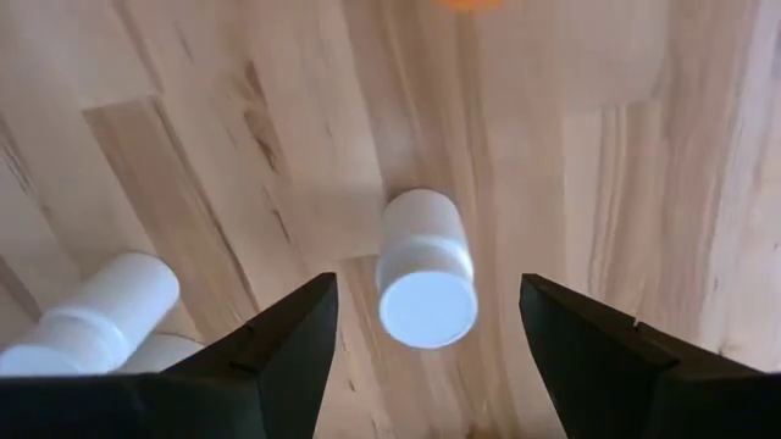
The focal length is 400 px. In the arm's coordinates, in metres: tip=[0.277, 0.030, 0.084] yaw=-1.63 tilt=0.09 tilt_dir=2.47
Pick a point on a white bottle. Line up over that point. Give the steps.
White bottle: at (90, 331)
Spot straight below the gripper: (431, 224)
Error right in the image ≈ -0.146 m
Error up in the image ≈ -0.053 m
Image right, in the arm's axes = (cos(yaw), sin(yaw)) = (cos(-1.63), sin(-1.63)) = (-0.059, -0.998)
Image up, in the arm's axes = (-sin(yaw), cos(yaw)) = (0.998, -0.059)
Move = error right × image right + error up × image up = -0.146 × (-0.059, -0.998) + (-0.053) × (0.998, -0.059) = (-0.044, 0.149) m
New position = tip + move = (0.277, 0.030) + (-0.044, 0.149) = (0.233, 0.179) m
Length of the move = √((-0.044)² + 0.149²) = 0.155 m
Lined up before moving (within 0.02 m)? 0.155 ≥ 0.02, so no
